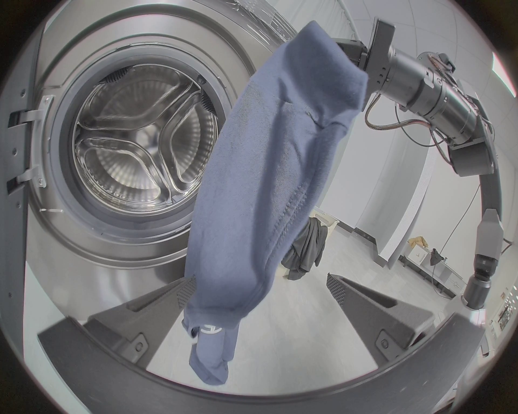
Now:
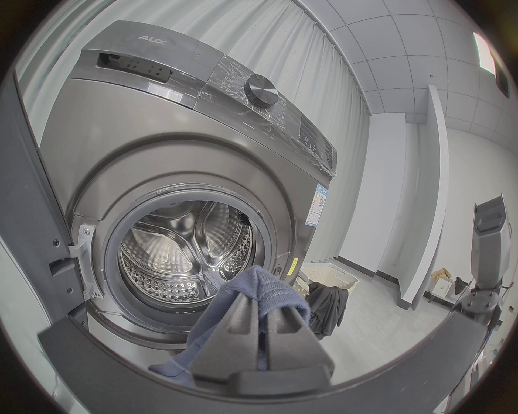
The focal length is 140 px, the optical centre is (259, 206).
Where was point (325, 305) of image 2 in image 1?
[303, 235]
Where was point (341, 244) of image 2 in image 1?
[323, 198]
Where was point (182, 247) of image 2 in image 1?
[149, 167]
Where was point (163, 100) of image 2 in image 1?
out of view
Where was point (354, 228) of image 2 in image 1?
[336, 183]
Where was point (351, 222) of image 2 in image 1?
[334, 177]
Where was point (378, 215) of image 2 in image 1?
[362, 173]
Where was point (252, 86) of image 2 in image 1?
out of view
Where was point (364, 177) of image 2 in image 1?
[352, 134]
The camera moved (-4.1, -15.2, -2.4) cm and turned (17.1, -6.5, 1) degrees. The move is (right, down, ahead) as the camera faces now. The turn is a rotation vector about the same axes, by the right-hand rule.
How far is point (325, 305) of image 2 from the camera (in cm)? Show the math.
Same point in image 1: (303, 235)
Lens distortion: too large to triangulate
Estimated depth ≈ 47.3 cm
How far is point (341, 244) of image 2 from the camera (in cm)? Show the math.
Same point in image 1: (323, 198)
Lens distortion: too large to triangulate
Estimated depth ≈ 216.1 cm
